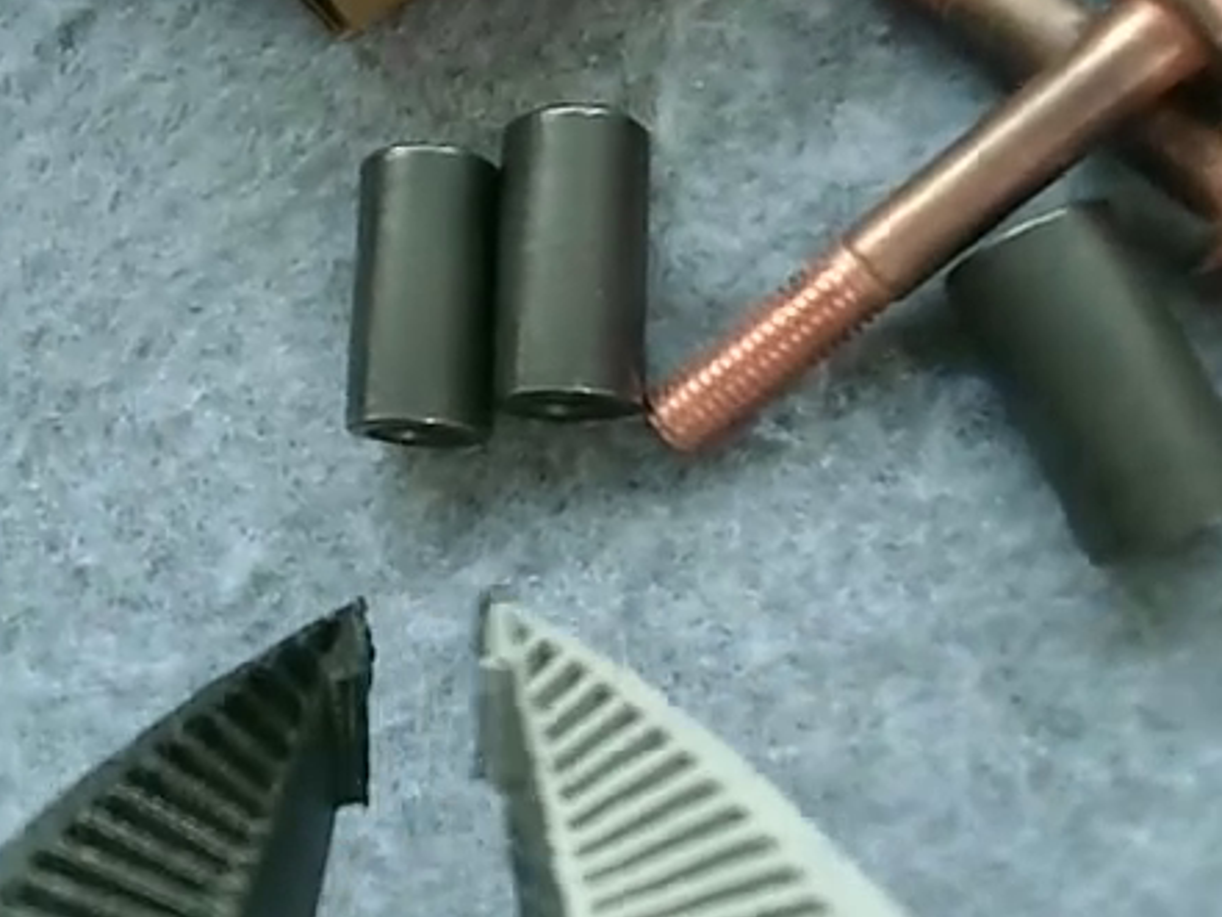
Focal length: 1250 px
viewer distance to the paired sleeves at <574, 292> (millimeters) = 141
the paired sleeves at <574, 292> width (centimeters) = 3
